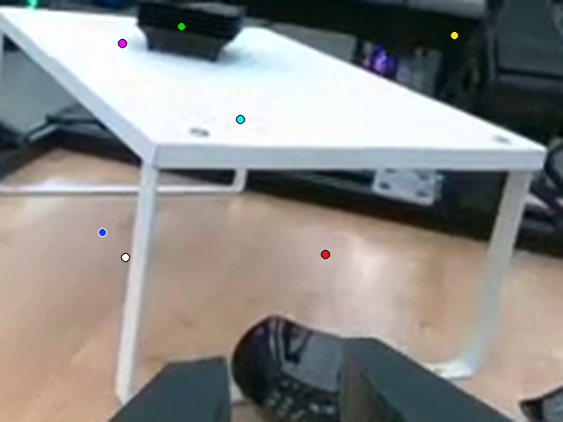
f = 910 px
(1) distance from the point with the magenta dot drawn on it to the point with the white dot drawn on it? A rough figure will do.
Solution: 14 cm.
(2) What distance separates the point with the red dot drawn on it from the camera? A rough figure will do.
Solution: 67 cm.
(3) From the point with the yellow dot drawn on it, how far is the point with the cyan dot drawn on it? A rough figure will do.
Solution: 74 cm.
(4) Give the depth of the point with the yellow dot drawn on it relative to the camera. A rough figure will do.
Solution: 112 cm.
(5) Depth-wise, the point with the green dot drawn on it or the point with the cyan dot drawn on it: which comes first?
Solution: The point with the cyan dot drawn on it.
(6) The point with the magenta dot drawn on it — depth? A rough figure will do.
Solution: 58 cm.
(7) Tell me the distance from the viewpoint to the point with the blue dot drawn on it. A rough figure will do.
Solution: 63 cm.
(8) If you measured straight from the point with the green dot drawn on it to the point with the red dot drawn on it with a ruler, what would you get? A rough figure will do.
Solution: 20 cm.
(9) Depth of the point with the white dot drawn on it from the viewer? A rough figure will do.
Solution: 60 cm.
